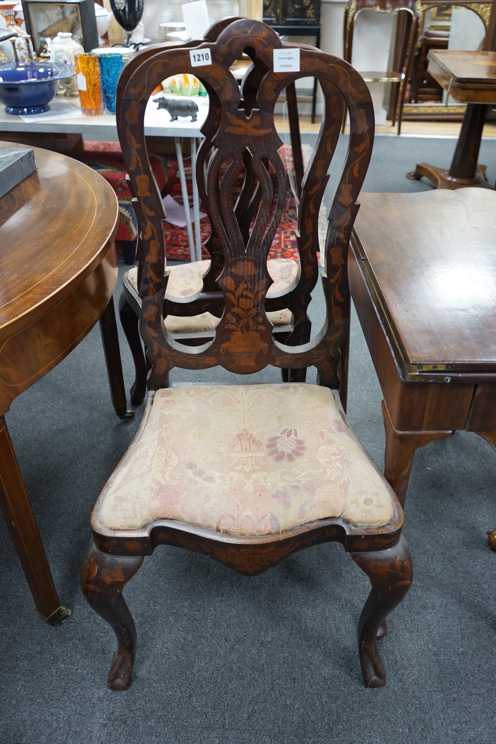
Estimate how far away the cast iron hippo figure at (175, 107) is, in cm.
222.7
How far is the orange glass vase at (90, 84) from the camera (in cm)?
224.2
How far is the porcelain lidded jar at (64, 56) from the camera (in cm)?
244.3
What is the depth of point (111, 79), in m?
2.23
